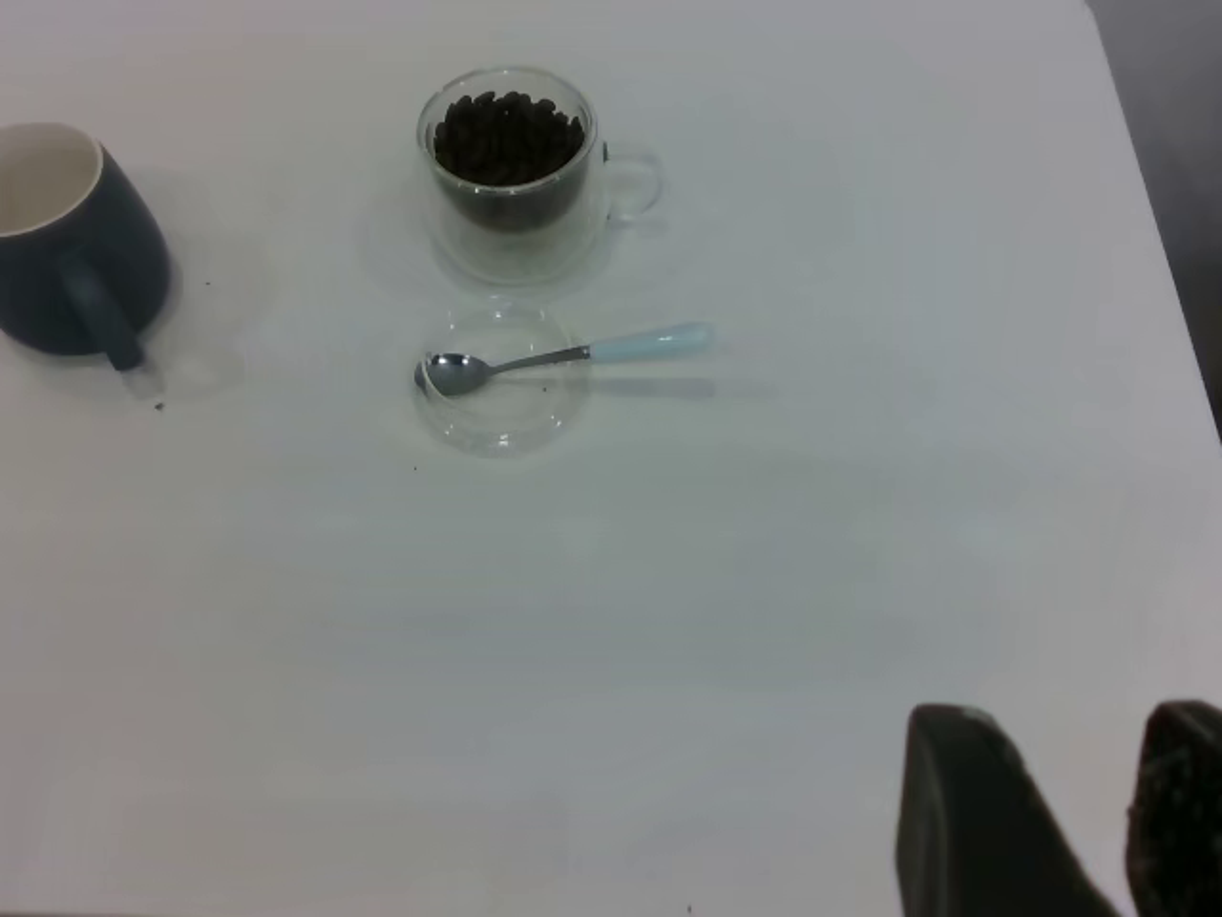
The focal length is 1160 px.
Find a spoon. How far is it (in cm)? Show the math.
Pixel: (455, 373)
Edge pixels: (415, 379), (710, 343)
Size in the image = sqrt((710 - 415)**2 + (379 - 343)**2) = 297 px
Physical size ~ 14.6 cm
Distance = focal length * physical size / size in the image = 1160 * 14.6 / 297 = 57.0 cm
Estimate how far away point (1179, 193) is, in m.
0.96
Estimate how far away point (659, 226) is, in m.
0.61
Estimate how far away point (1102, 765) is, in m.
0.46
